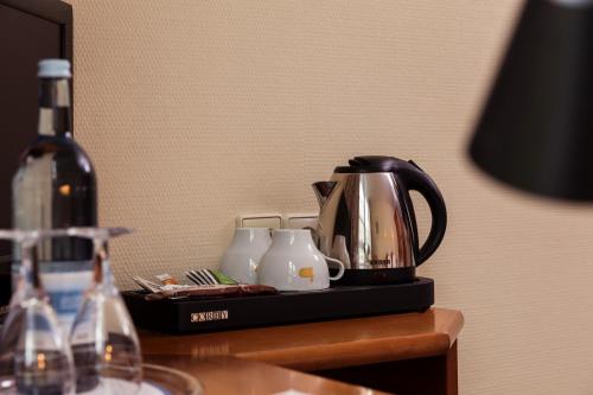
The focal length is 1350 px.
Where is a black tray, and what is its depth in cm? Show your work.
Position in the image: (276, 306)
Edge pixels: (132, 318), (433, 297)
Size in pixels = sqrt((433 - 132)^2 + (318 - 297)^2) = 302 px
Real size ≈ 40.9 cm
Depth = focal length * real size / size in pixels = 1350 * 40.9 / 302 = 182.8 cm
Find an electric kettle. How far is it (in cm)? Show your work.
Position in the image: (377, 220)
Edge pixels: (369, 157), (386, 282)
Size in pixels = sqrt((386 - 369)^2 + (282 - 157)^2) = 126 px
Real size ≈ 18.6 cm
Depth = focal length * real size / size in pixels = 1350 * 18.6 / 126 = 199.3 cm
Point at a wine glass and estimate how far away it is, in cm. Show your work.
Position in the image: (104, 327)
Edge pixels: (95, 228), (109, 394)
Size in pixels = sqrt((109 - 95)^2 + (394 - 228)^2) = 167 px
Real size ≈ 16.5 cm
Depth = focal length * real size / size in pixels = 1350 * 16.5 / 167 = 133.4 cm
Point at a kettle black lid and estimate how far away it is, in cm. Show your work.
Position in the image: (369, 165)
Edge pixels: (333, 170), (403, 161)
Size in pixels = sqrt((403 - 333)^2 + (170 - 161)^2) = 71 px
Real size ≈ 10.5 cm
Depth = focal length * real size / size in pixels = 1350 * 10.5 / 71 = 199.6 cm
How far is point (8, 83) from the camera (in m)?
1.66
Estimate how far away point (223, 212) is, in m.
2.09
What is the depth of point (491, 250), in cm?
234.9
